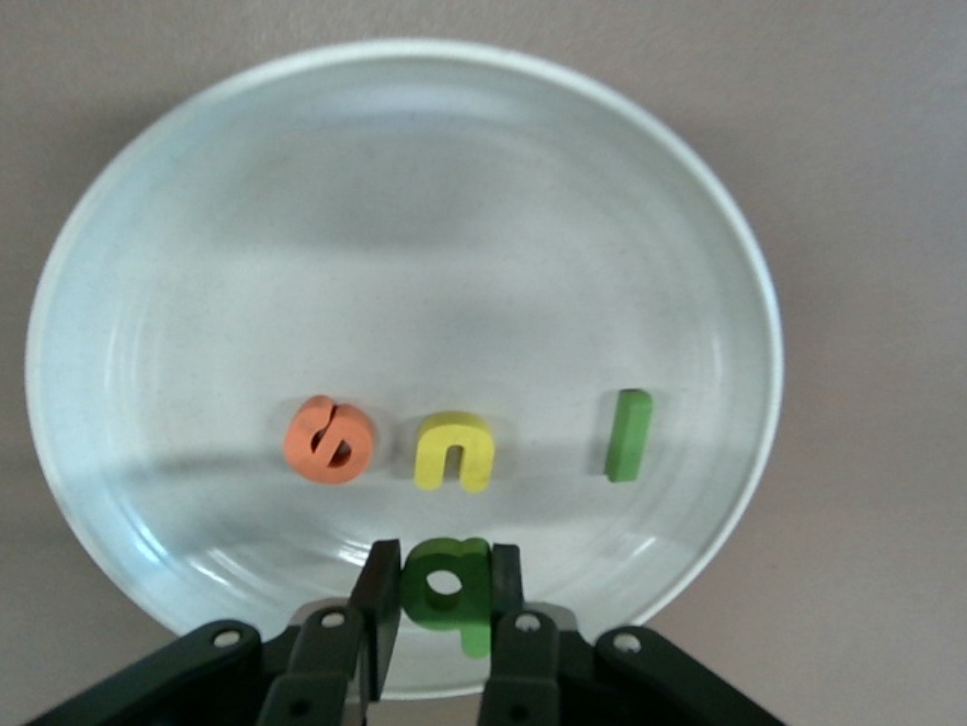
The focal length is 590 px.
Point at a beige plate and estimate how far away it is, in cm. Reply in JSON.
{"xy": [710, 273], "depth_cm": 15.9}
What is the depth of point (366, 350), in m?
0.171
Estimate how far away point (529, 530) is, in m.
0.202
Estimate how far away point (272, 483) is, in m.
0.185
